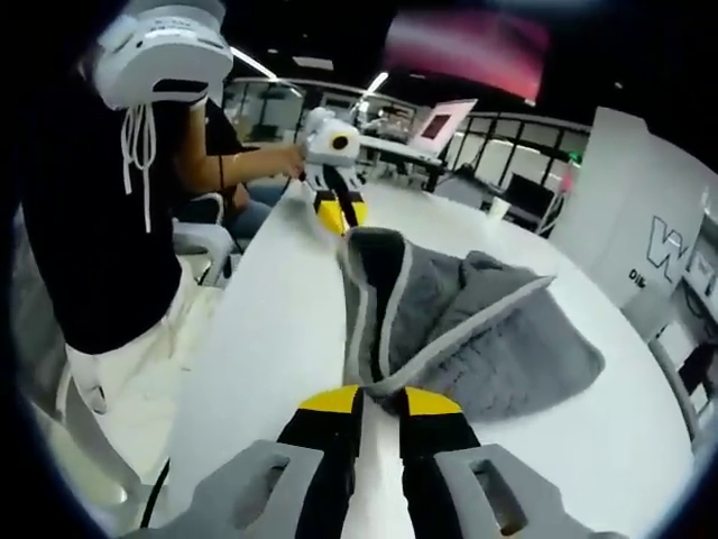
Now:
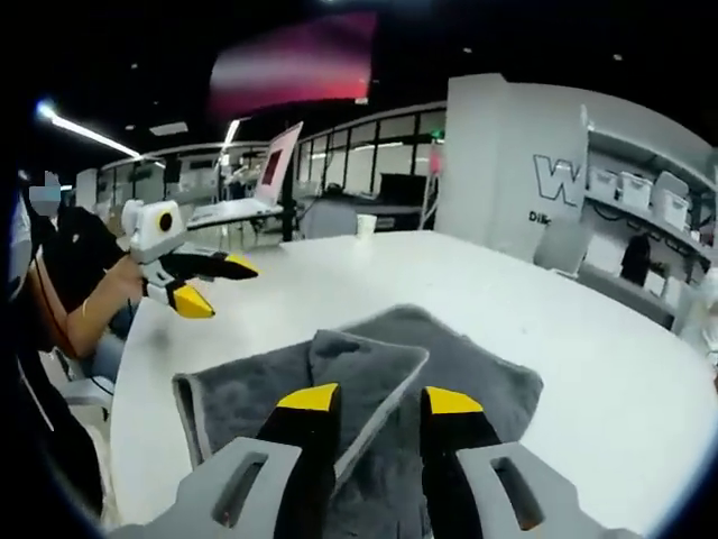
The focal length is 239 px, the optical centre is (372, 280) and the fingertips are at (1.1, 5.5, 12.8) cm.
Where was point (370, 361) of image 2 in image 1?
[511, 277]
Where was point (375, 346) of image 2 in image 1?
[514, 271]
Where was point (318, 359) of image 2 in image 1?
[469, 267]
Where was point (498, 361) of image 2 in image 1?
[578, 334]
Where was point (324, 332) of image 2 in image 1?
[479, 252]
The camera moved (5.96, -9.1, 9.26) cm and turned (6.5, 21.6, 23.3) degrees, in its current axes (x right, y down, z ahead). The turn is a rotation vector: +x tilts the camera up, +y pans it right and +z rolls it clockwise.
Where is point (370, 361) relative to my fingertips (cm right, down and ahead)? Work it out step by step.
Match in image 1: (511, 277)
Lens distortion: too large to triangulate
Estimated depth ≈ 20.9 cm
Right of the camera ≈ -0.1 cm
Down from the camera ≈ 7.4 cm
Offset = (right, down, depth) - fingertips = (-0.1, 7.4, 20.9) - (1.1, 5.5, 12.8) = (-1.2, 1.9, 8.1) cm
Would closing now pinch that exact spot? no
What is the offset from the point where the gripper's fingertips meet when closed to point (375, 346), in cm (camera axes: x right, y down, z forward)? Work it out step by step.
Match in image 1: (514, 271)
Lens distortion: too large to triangulate
Estimated depth ≈ 22.6 cm
Right of the camera ≈ 0.3 cm
Down from the camera ≈ 6.4 cm
Offset = (right, down, depth) - fingertips = (0.3, 6.4, 22.6) - (1.1, 5.5, 12.8) = (-0.8, 0.9, 9.8) cm
Would closing now pinch that exact spot? no
